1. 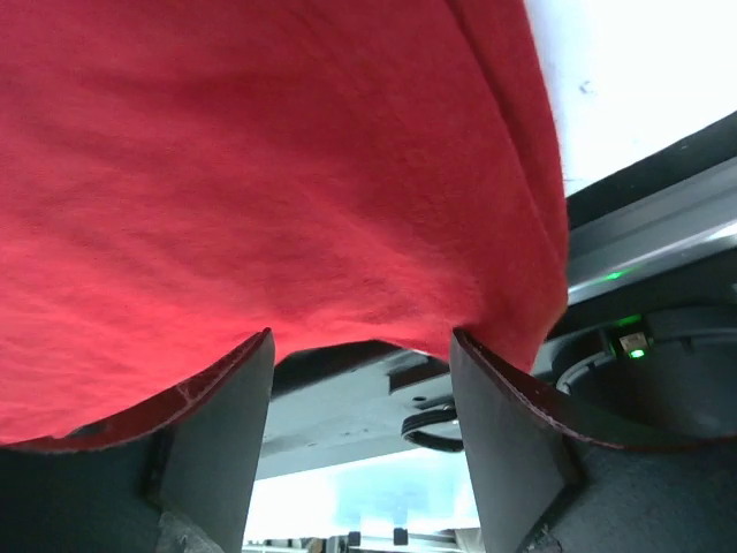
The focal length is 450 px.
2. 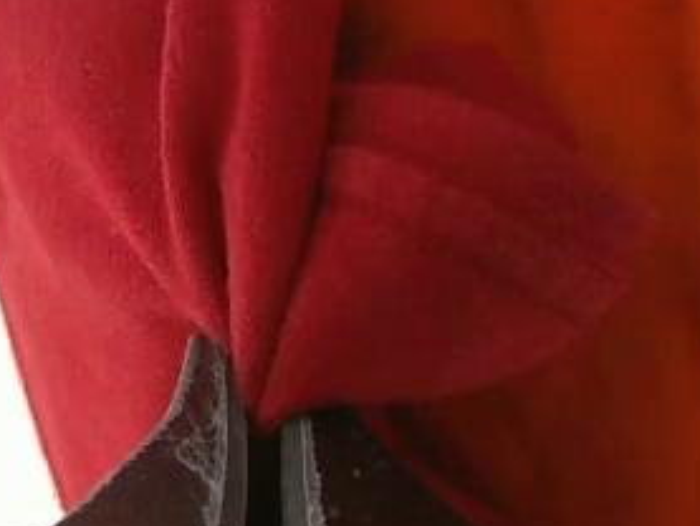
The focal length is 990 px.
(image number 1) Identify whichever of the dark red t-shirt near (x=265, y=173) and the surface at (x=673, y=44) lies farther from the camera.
The dark red t-shirt near (x=265, y=173).
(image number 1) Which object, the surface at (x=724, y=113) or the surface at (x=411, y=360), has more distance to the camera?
The surface at (x=411, y=360).
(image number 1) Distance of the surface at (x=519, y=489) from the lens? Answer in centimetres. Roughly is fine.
8 cm.
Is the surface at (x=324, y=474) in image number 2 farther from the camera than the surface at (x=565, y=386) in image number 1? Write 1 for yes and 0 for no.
0
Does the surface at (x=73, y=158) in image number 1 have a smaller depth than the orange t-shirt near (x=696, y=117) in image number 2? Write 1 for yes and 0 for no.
1
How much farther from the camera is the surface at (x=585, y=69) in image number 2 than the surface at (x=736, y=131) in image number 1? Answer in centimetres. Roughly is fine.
7 cm.
